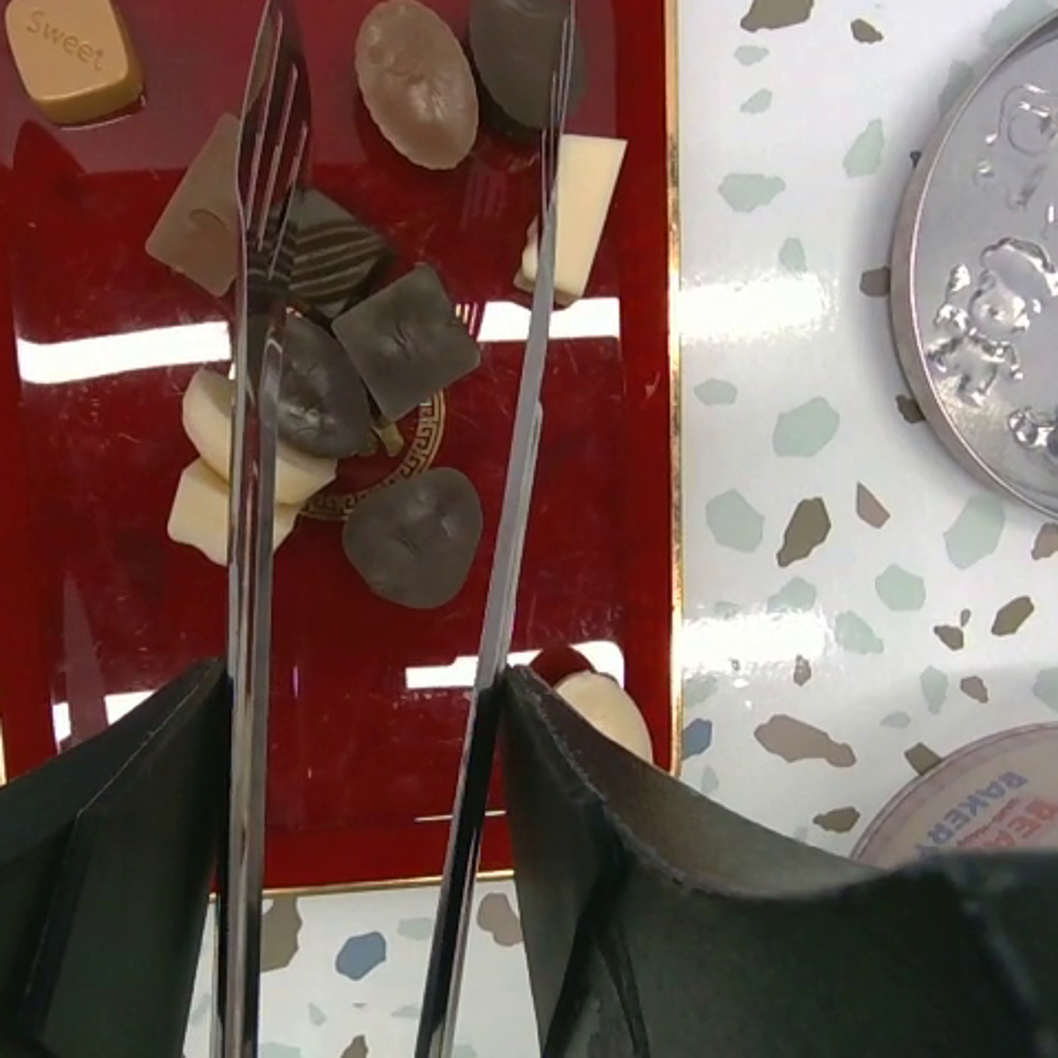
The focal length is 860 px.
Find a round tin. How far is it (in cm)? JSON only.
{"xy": [997, 252], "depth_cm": 22.4}
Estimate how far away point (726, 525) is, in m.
0.230
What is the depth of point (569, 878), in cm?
8.5
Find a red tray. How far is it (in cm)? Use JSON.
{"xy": [76, 336], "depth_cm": 21.0}
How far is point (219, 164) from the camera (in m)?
0.191
